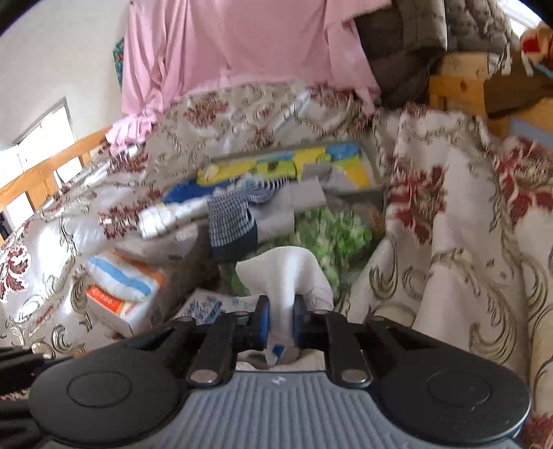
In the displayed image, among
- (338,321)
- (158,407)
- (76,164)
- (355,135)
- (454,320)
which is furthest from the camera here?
(76,164)

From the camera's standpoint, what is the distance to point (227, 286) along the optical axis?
23.1cm

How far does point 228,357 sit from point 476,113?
1.908 feet

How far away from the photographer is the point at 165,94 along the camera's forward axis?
88.1 cm

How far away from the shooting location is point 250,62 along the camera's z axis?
2.801ft

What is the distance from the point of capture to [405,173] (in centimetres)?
32.3

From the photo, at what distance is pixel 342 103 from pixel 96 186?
2.149 ft

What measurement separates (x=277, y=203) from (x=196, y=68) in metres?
1.01

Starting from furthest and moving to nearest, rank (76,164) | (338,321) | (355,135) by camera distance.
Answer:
(76,164) > (355,135) > (338,321)

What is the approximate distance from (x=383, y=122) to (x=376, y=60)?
0.23m

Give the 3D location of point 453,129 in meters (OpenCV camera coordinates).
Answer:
(0.303, -0.192, 0.341)

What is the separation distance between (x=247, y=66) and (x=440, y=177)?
90.0cm

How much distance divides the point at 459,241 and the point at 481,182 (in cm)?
10.1

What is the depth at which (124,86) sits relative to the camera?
91.6 centimetres

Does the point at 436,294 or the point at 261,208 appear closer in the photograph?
the point at 436,294

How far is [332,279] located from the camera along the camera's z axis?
0.680ft

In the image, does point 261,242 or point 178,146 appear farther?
point 178,146

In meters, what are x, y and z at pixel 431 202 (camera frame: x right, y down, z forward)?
(0.201, -0.050, 0.296)

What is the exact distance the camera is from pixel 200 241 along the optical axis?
0.22 metres

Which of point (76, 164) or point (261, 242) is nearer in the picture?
point (261, 242)

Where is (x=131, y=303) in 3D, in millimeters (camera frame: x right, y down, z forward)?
(-144, 62, 214)

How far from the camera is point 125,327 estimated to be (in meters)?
0.20

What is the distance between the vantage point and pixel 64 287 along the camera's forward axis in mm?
275
